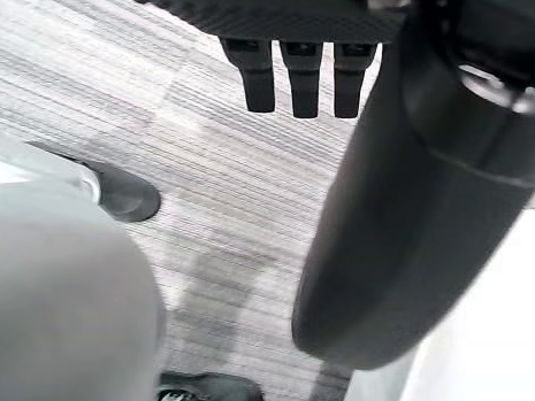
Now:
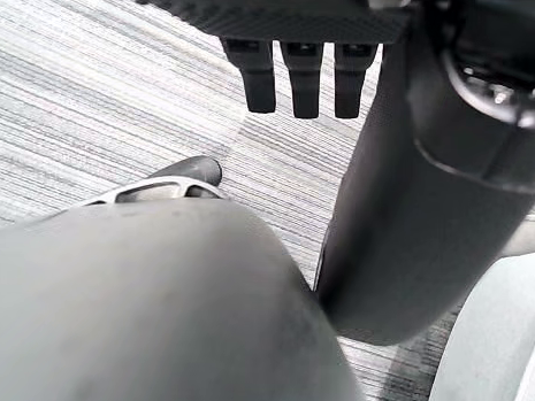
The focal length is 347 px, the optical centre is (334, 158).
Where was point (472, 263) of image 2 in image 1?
on the gripper
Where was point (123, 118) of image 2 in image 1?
[34, 78]
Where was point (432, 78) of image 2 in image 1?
on the gripper
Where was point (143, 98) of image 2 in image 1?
[56, 57]
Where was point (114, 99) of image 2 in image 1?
[24, 58]
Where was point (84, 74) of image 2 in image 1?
out of view
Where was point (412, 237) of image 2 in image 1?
on the gripper
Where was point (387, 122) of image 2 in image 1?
on the gripper
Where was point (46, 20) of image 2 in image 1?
out of view
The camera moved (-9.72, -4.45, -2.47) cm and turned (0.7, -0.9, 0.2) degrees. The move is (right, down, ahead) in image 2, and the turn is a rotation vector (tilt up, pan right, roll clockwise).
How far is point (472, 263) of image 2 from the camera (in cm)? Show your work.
In image 1: it moves with the camera, so can't triangulate
Depth by eye ≈ 6.8 cm
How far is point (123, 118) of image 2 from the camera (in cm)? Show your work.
In image 1: (34, 78)
Lens distortion: small
With the camera's turn undone = (34, 78) rotated by (-0.7, 0.9, -0.2) degrees = (44, 85)
Shift in x = 44 − 123 = -79 px
Pixels from centre = 44 − 334 = -290 px
Depth = (focal length × move right − pixels from centre × move ahead) ÷ shift = (347 × (-9.72) − (-290) × (-2.47)) ÷ (-79) = (-3372.84 − 716.3) ÷ (-79) = -4089.14 ÷ (-79) = 51.8 cm
